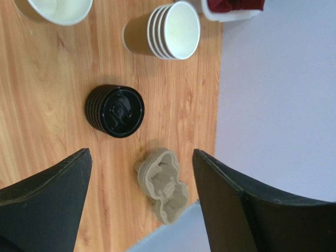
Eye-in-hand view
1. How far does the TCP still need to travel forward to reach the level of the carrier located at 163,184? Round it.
0.16 meters
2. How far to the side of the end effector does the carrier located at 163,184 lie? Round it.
0.05 meters right
